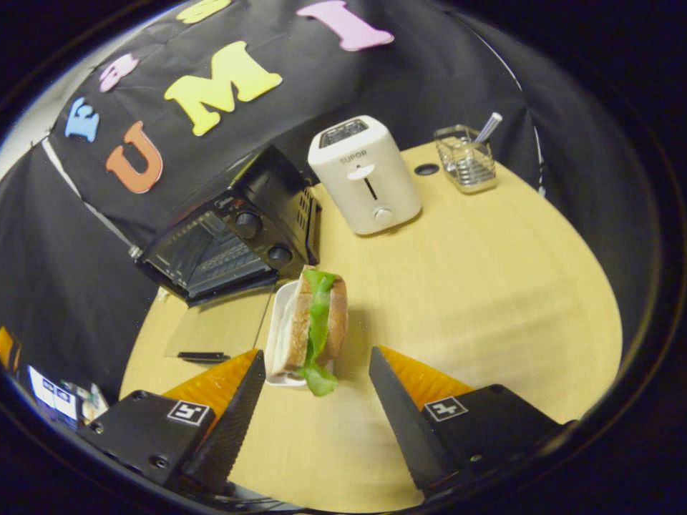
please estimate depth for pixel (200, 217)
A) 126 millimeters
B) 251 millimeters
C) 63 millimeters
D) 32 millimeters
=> B) 251 millimeters
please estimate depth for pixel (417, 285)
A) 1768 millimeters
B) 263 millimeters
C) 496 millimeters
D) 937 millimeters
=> B) 263 millimeters
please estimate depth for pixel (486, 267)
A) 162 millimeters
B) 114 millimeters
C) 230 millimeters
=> C) 230 millimeters
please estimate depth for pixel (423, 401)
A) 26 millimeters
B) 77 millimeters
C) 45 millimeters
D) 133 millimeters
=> B) 77 millimeters
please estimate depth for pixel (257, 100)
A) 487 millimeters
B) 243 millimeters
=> A) 487 millimeters
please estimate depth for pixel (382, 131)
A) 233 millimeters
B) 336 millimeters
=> A) 233 millimeters
